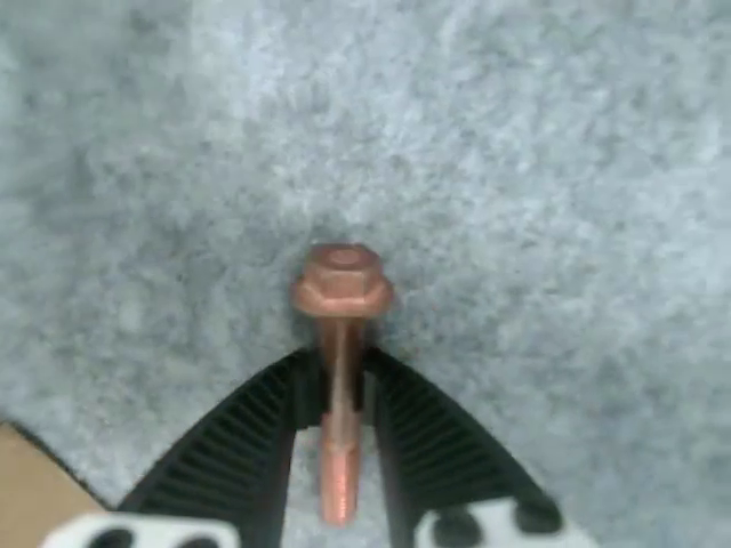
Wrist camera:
Please compute the straight-line distance between the spot at [86, 442] and the copper hex-headed bolt at [339, 293]. In inches, please. Round it.
=> 4 inches
Out of the spot at [311, 483] and the spot at [138, 192], which is closer in?
=> the spot at [138, 192]
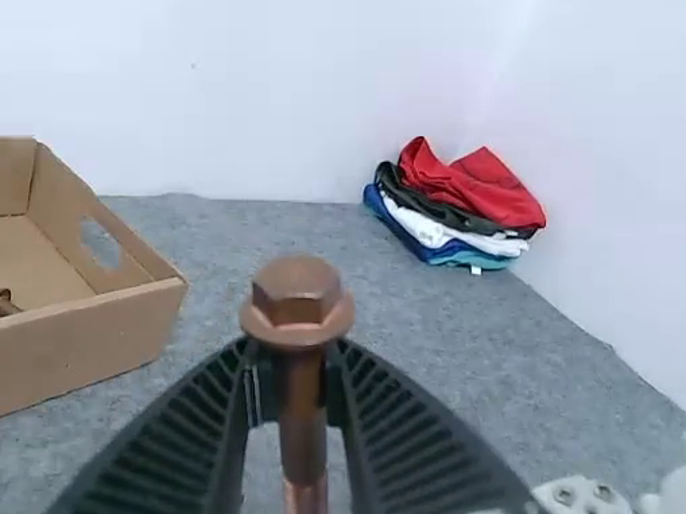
Please compute the straight-line distance between the bolt at [295, 301] and the spot at [367, 297]. In inches, please. Round it.
=> 19 inches
Out of the bolt at [295, 301] and the spot at [367, 297], which is closer in?
=> the bolt at [295, 301]
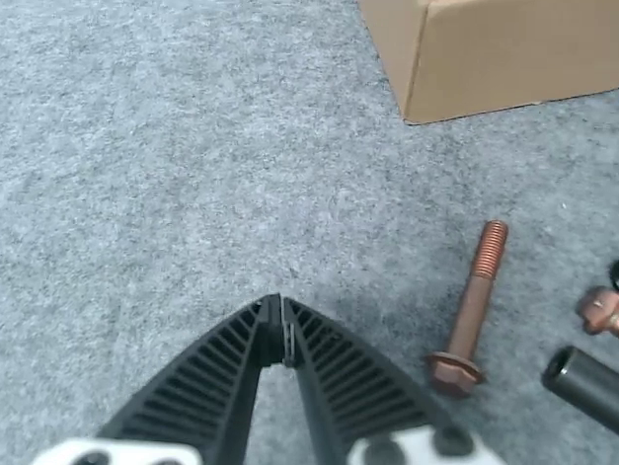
Out of the box at [488, 54] and the spot at [580, 87], which is closer in?
=> the box at [488, 54]
